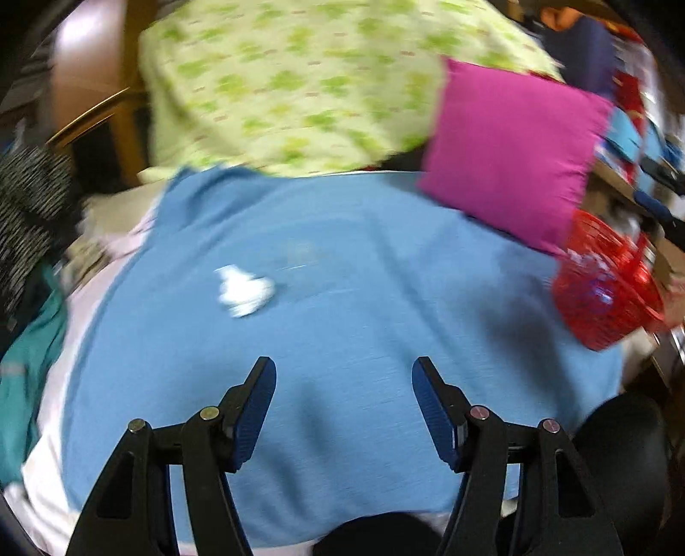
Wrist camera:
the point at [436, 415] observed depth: 8.2 cm
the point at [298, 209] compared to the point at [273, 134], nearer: the point at [298, 209]
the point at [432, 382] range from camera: 9.2 cm
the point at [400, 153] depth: 83.7 cm
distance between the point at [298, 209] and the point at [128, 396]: 46.1 cm
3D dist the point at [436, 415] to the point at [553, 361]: 29.9 cm
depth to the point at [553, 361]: 25.1 cm
